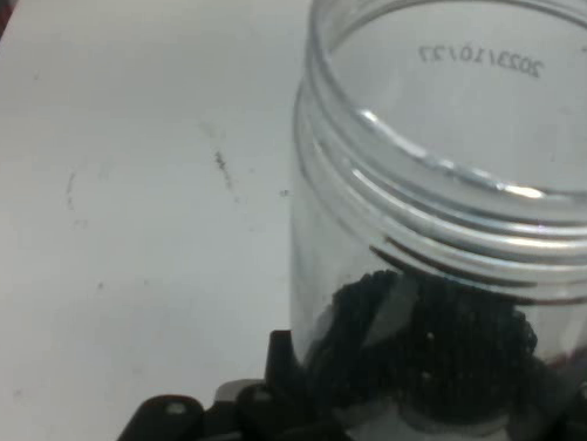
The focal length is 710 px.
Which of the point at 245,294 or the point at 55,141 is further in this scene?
the point at 55,141

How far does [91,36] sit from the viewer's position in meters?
0.648

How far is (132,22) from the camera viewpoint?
66.0 cm

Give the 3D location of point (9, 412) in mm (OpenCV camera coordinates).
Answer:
(-170, 115, 423)

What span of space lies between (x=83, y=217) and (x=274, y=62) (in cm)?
21.9

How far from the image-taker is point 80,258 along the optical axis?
1.620ft

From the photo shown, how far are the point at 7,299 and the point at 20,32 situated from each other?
0.297 metres

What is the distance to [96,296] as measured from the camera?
47.4 cm

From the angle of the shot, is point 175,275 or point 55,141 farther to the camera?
point 55,141

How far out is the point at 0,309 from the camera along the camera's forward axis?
1.538ft

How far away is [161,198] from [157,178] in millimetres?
21

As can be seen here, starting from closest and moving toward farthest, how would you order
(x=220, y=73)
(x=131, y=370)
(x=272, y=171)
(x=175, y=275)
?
(x=131, y=370), (x=175, y=275), (x=272, y=171), (x=220, y=73)

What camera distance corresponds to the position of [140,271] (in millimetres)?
486

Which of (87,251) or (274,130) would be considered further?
(274,130)

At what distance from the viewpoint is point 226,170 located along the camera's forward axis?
544 millimetres

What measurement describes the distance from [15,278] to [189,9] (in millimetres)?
316

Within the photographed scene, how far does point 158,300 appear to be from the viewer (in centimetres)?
47.1

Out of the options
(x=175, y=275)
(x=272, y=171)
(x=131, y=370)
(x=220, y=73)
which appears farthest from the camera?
(x=220, y=73)

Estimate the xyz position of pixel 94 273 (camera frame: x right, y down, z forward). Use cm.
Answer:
(-13.7, 3.7, 48.6)

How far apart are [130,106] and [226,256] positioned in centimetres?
17.9

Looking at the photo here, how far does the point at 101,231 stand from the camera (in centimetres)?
50.8

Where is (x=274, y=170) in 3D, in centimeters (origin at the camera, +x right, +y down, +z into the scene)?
(-1.4, -3.8, 54.3)

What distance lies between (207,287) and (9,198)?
175 millimetres
